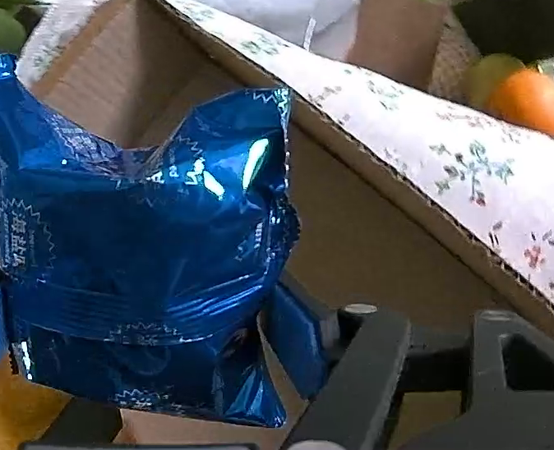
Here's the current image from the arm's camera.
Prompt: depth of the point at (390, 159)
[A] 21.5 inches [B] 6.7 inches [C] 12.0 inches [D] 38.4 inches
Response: [C] 12.0 inches

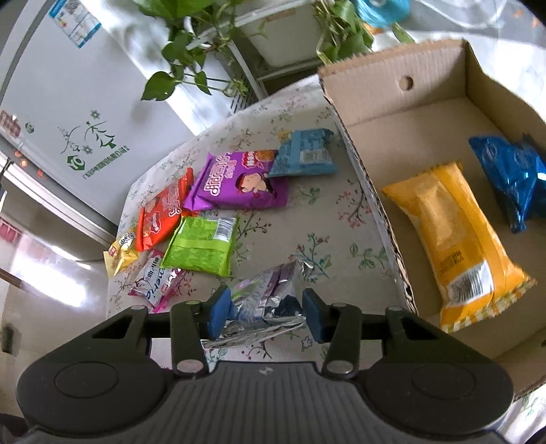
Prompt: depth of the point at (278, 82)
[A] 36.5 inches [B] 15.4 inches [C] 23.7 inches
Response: [C] 23.7 inches

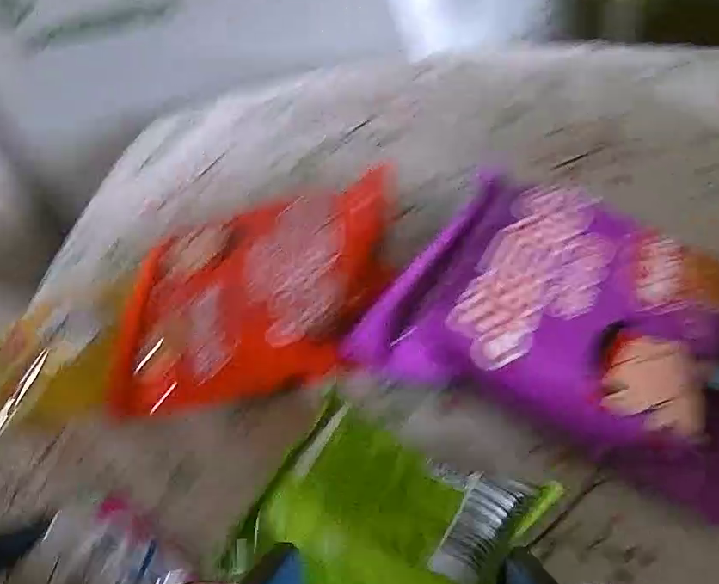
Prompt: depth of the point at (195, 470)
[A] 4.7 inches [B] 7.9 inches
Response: [B] 7.9 inches

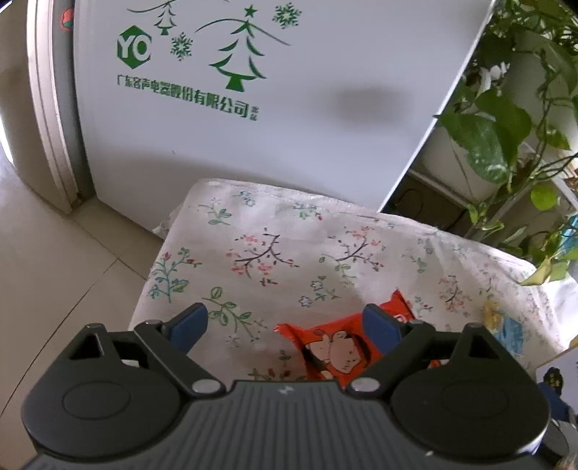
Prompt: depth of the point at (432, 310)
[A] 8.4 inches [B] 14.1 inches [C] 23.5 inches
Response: [A] 8.4 inches

